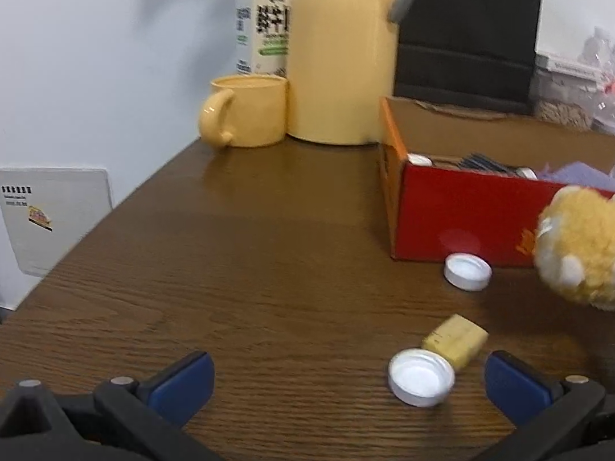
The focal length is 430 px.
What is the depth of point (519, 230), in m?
0.27
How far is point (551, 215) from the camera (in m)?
0.18
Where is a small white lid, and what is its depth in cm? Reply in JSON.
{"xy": [420, 377], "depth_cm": 18.7}
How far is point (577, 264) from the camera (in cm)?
16.9
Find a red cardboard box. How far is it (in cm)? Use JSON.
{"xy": [442, 207], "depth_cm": 26.7}
